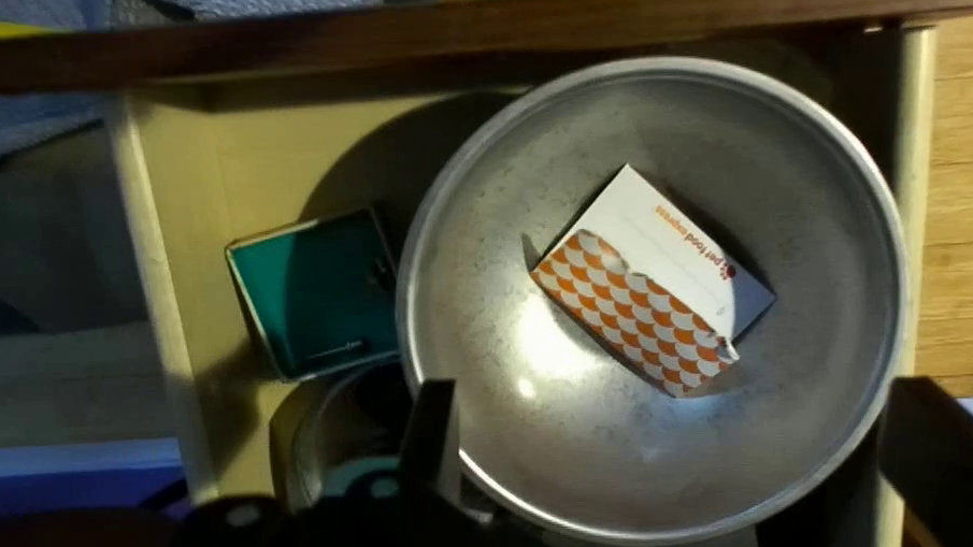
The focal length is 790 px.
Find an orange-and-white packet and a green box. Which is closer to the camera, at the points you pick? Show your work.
Orange-and-white packet: pixel (646, 284), depth ≈ 33.4 cm
Green box: pixel (314, 294), depth ≈ 37.0 cm
Depths: 33.4 < 37.0
Closer: orange-and-white packet
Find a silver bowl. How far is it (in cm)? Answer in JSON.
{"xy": [518, 404], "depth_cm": 36.1}
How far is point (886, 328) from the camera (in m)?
0.31
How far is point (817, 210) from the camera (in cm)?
32.1
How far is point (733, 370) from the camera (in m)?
0.37
